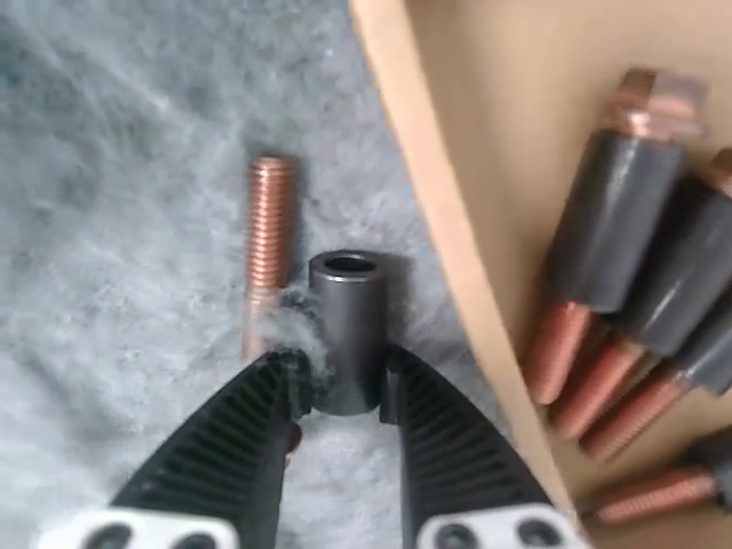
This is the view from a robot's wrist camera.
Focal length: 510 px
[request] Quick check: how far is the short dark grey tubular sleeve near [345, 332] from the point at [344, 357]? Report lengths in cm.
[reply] 0.7 cm.
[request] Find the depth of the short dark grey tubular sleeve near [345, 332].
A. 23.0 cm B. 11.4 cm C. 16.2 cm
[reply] B. 11.4 cm
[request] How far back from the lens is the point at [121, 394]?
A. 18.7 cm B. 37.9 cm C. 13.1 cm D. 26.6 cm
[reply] C. 13.1 cm
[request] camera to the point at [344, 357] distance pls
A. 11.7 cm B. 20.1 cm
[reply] A. 11.7 cm
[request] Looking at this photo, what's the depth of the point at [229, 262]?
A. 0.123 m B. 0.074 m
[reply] A. 0.123 m
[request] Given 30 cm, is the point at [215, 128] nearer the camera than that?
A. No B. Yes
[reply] B. Yes
